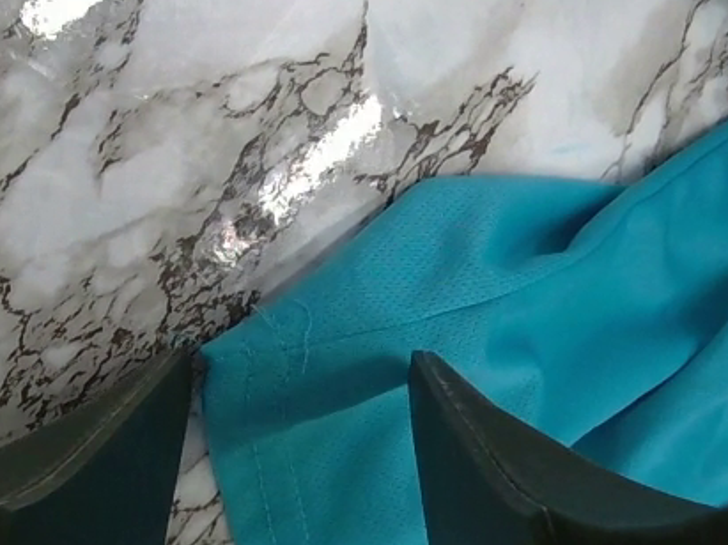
The fingertips would draw even with the fabric near (686, 322) after a forward move of 5 centimeters.
The left/right displacement of the fabric near (686, 322) relative to the tool tip is 13 centimeters to the right.
